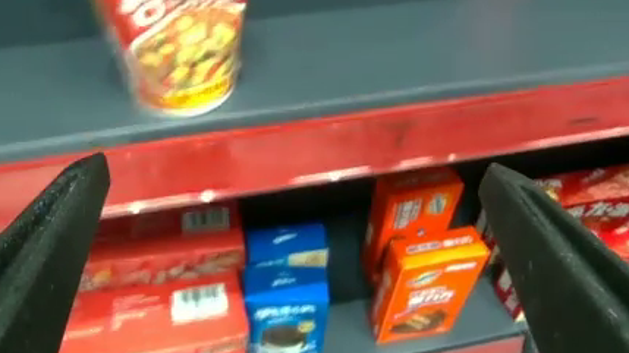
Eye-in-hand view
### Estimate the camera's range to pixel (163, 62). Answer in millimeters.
271

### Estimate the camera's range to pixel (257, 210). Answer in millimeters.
689

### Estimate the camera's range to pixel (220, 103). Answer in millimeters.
308

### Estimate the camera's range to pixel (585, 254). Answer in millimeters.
100

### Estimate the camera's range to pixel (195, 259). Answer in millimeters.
539

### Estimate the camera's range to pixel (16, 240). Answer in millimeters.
85

